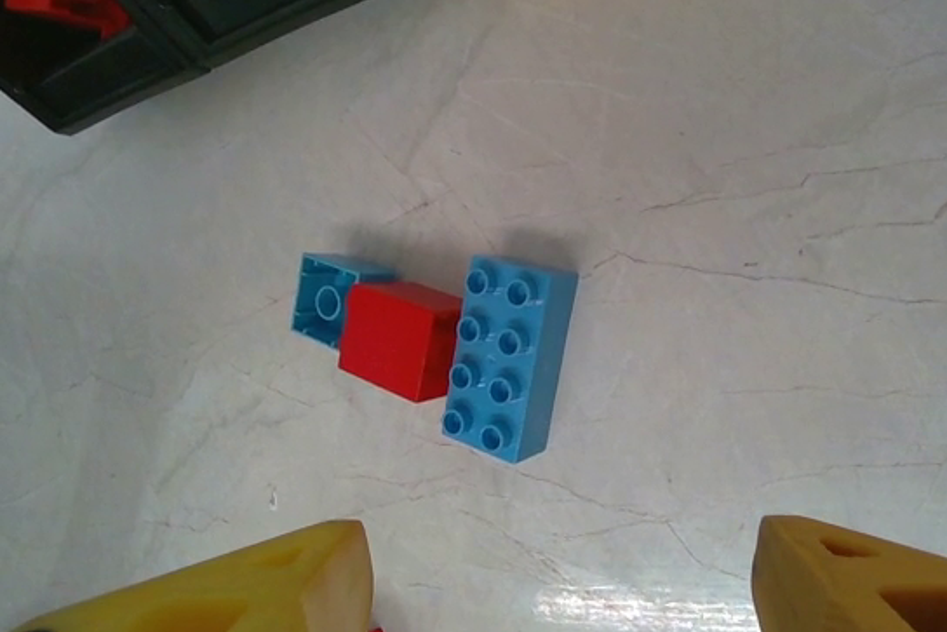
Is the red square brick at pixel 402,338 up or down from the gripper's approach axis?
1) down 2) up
1
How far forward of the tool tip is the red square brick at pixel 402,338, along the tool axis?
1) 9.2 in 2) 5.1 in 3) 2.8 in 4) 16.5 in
2
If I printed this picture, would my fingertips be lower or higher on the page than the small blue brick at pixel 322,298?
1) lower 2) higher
1
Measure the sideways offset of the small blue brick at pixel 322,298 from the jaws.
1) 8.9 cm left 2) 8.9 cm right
1
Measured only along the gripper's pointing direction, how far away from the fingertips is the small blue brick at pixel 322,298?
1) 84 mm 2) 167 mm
2
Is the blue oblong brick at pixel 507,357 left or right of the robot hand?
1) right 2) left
2
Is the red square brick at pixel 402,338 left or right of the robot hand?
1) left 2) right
1
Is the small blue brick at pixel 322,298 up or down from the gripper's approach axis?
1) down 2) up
1
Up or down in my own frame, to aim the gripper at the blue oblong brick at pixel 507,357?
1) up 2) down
2
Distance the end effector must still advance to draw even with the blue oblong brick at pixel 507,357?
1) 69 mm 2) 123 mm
2
